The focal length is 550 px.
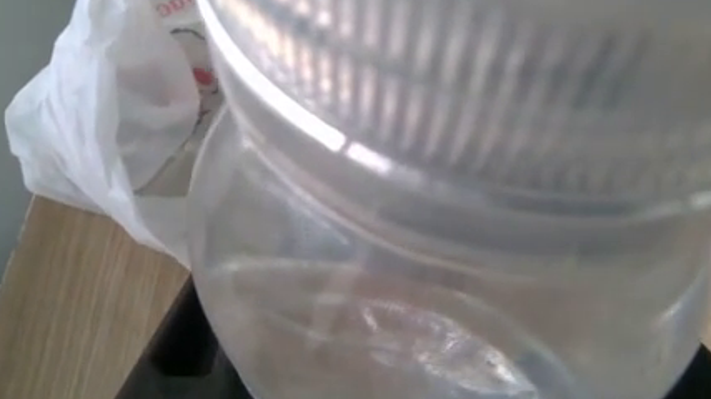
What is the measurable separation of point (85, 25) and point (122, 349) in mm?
198

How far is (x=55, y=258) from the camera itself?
34.1 centimetres

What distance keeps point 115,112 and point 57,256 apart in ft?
0.339

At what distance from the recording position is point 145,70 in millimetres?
387

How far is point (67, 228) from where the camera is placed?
1.162ft

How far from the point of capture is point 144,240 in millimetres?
304

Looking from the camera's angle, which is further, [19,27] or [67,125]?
[19,27]

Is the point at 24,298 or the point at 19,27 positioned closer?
the point at 24,298

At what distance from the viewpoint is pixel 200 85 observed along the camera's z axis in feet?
1.407

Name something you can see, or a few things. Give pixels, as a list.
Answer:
- bottle (467,255)

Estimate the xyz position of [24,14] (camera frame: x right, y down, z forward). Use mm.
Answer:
(-801, -448, 1330)

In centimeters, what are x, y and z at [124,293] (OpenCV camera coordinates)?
(-14.9, 6.1, 34.3)

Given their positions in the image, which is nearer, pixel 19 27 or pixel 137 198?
pixel 137 198

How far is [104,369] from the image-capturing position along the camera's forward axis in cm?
31.5

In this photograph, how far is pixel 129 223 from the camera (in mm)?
307

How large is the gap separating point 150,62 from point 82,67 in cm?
7.9

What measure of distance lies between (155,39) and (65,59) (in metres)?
0.086

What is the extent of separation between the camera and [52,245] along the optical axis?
34.5cm
